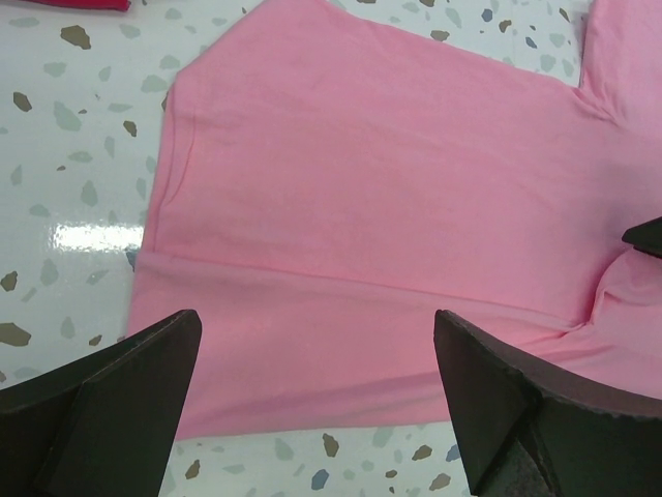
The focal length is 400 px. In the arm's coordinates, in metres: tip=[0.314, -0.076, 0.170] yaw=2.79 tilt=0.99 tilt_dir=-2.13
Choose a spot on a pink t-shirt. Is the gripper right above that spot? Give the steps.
Pink t-shirt: pixel (364, 176)
Spot straight below the gripper: (259, 308)
Error right in the picture ≈ 0.085 m
Error up in the picture ≈ 0.109 m
Picture right, in the arm's axes = (cos(yaw), sin(yaw)) = (cos(2.79), sin(2.79)) = (-0.939, 0.344)
Picture up, in the arm's axes = (-sin(yaw), cos(yaw)) = (-0.344, -0.939)
Move = error right · picture right + error up · picture up = 0.085 · (-0.939, 0.344) + 0.109 · (-0.344, -0.939) = (-0.117, -0.073) m
Target = tip + move = (0.314, -0.076) + (-0.117, -0.073) = (0.197, -0.149) m
Length of the move = √((-0.117)² + (-0.073)²) = 0.138 m
Lined up (within 0.02 m)? 0.138 ≥ 0.02, so no
